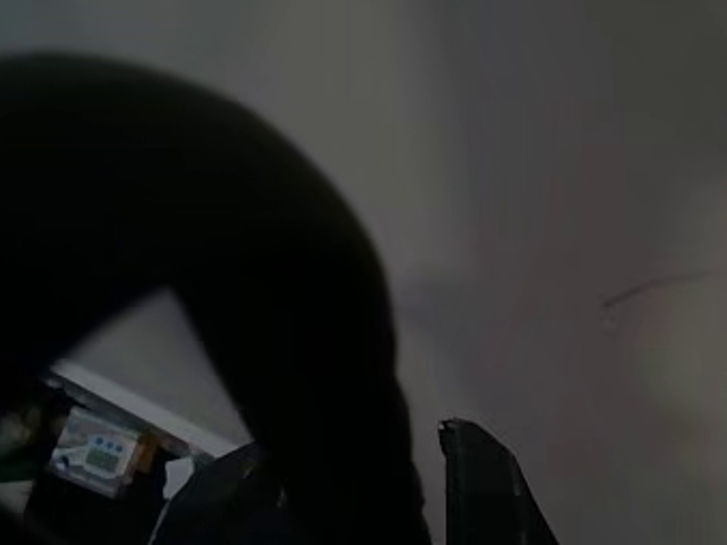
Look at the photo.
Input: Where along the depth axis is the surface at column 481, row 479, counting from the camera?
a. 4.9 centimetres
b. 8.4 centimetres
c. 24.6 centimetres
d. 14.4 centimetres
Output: b
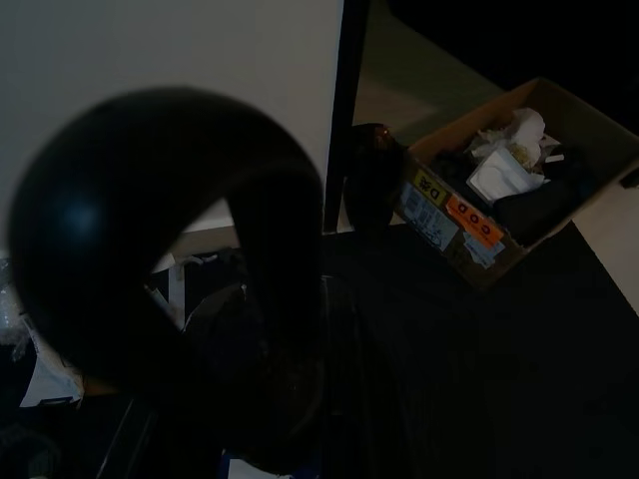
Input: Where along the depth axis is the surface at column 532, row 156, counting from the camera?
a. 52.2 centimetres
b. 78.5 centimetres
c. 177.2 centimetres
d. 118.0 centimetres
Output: b
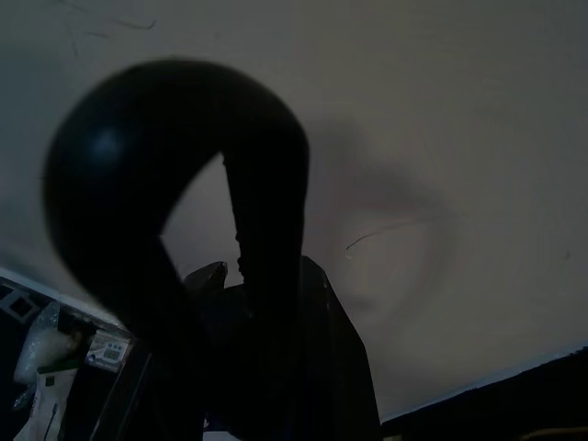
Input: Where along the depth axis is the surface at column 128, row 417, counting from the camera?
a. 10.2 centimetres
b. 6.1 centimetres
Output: b
